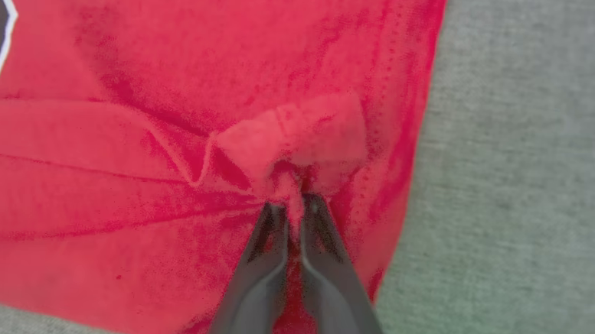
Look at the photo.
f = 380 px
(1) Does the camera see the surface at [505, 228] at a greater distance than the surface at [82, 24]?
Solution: no
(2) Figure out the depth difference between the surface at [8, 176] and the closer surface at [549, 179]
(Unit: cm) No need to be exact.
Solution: 2
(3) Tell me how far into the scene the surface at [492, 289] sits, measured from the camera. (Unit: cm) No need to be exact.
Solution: 9
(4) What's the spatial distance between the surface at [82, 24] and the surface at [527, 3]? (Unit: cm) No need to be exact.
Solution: 13
